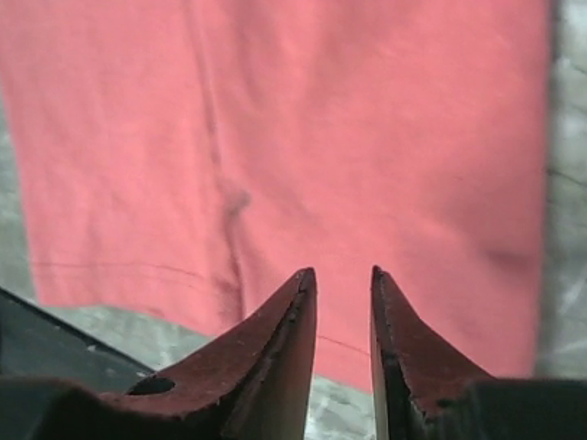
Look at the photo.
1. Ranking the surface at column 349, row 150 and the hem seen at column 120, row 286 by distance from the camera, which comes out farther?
That's the hem seen at column 120, row 286.
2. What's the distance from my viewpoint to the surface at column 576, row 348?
16.6 centimetres or so.
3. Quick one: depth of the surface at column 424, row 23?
The camera is 15.4 centimetres from the surface at column 424, row 23.
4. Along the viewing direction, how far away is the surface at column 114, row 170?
26.7 centimetres.
